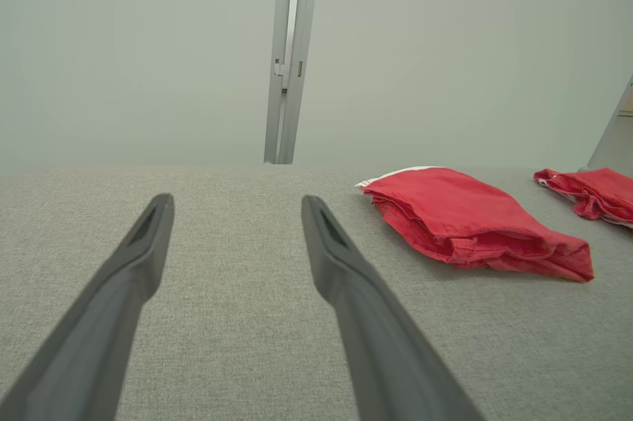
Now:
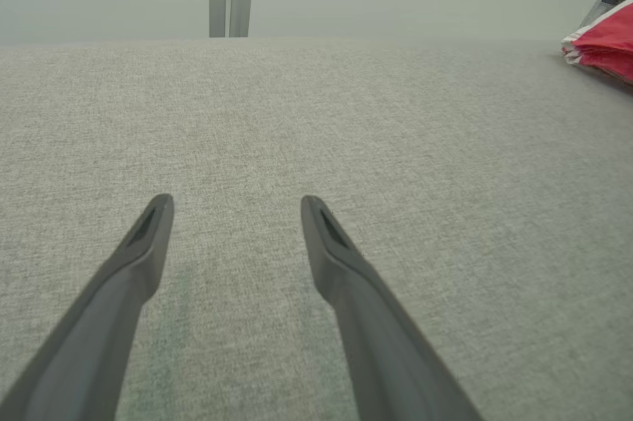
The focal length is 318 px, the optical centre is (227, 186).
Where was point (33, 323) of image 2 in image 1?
[185, 297]
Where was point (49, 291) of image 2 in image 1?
[191, 286]
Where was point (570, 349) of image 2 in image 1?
[443, 342]
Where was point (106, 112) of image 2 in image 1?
[209, 209]
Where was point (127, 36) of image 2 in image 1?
[204, 153]
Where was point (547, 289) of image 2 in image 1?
[439, 315]
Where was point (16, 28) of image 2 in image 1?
[131, 145]
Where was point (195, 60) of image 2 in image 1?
[256, 181]
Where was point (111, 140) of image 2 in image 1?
[212, 224]
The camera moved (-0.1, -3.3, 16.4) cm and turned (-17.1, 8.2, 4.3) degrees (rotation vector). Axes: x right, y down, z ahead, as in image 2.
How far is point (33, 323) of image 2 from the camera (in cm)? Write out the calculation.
In image 1: (185, 297)
Lens distortion: small
Without the rotation = (185, 297) rotated by (17.1, -8.2, -4.3) degrees = (146, 204)
Disparity in y = 204 - 323 = -119 px
Pixels from centre = 204 - 186 = 18 px
Depth = (focal length * move down - pixels from centre * move ahead) / disparity = (318 * (-3.3) - 18 * 16.4) / (-119) = (-1049.4 - 295.2) / (-119) = -1344.6 / (-119) = 11.3 cm
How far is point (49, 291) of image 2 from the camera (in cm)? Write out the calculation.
In image 1: (191, 286)
Lens distortion: small
Without the rotation = (191, 286) rotated by (17.1, -8.2, -4.3) degrees = (150, 193)
Disparity in x = 150 - 49 = 101 px
Pixels from centre = 150 - 227 = -77 px
Depth = (focal length * move right - pixels from centre * move ahead) / disparity = (318 * (-0.1) - (-77) * 16.4) / 101 = (-31.8 - (-1262.8)) / 101 = 1231 / 101 = 12.2 cm
